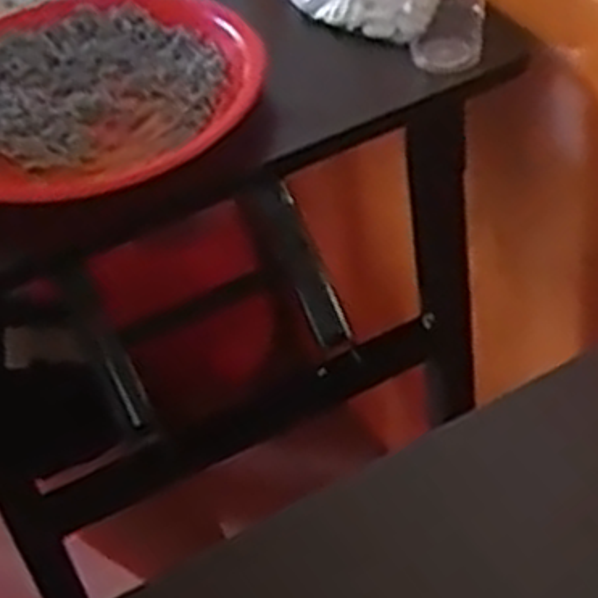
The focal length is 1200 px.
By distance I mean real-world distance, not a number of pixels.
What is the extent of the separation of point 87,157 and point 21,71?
0.112 metres

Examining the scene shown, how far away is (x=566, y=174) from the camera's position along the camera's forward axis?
97.8cm

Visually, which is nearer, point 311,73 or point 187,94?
point 187,94

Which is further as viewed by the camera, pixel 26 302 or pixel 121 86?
pixel 26 302

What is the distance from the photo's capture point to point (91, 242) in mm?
763

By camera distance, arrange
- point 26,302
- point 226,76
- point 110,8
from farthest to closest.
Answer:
point 26,302, point 110,8, point 226,76

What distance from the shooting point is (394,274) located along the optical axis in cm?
140.3

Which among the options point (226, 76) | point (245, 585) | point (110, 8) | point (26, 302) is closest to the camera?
point (245, 585)

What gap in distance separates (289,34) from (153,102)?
168 mm

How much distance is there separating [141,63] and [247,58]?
0.090 metres

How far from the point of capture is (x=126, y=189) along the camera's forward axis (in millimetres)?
730

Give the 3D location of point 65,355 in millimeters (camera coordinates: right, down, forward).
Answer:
(-202, 49, 1063)

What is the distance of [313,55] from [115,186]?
249mm

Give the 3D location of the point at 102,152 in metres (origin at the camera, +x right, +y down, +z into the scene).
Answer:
(-0.125, -0.093, 0.785)

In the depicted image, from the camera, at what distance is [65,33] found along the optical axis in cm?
88.4

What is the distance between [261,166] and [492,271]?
0.330 m

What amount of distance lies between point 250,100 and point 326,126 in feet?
0.176

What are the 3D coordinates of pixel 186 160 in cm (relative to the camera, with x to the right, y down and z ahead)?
(-6.9, -8.5, 75.2)

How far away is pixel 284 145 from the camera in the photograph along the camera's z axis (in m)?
0.790

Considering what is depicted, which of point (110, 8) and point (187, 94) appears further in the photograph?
point (110, 8)

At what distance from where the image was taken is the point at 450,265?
919 millimetres

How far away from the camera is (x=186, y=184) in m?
0.749

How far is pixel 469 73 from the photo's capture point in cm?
80.5
